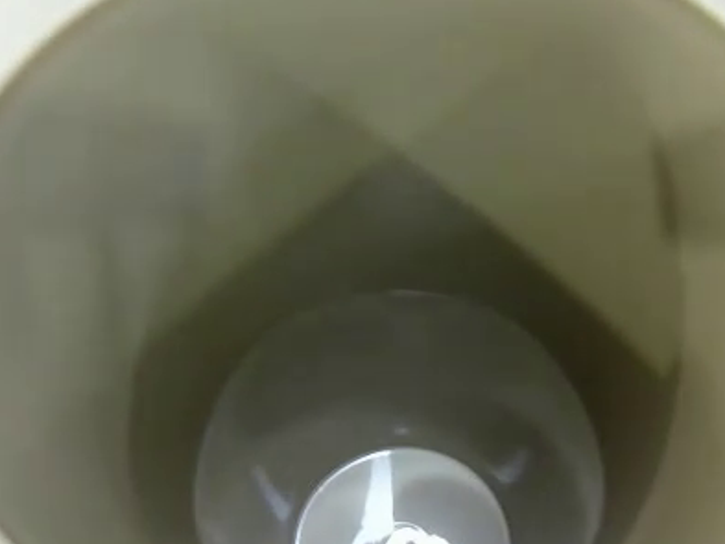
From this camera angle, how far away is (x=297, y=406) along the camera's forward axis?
158mm

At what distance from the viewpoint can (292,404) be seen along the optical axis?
15.8 centimetres

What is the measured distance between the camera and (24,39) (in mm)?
360

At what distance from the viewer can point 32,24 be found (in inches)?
14.57

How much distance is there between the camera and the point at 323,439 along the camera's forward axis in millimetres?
156

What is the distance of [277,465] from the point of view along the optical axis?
0.153 meters
